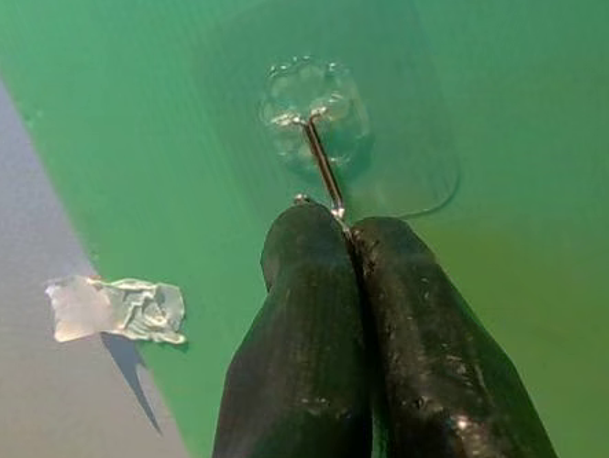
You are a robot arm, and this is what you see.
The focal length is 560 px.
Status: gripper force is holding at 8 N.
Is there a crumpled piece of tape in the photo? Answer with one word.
Yes
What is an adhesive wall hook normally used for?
It is used for hanging things on a wall or other flat surface.
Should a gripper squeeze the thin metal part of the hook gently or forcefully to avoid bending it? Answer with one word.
Gently
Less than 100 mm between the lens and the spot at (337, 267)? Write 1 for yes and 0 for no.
1
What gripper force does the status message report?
The reported gripper force is 8 N.
